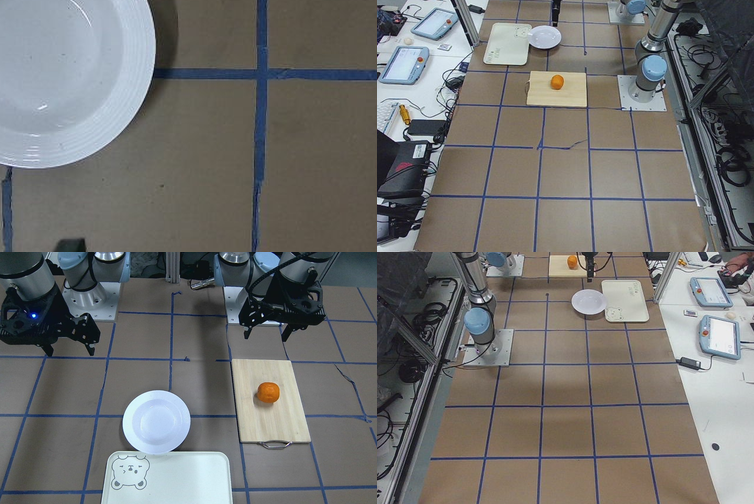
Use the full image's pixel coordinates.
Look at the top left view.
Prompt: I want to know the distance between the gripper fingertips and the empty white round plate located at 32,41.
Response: 371 mm

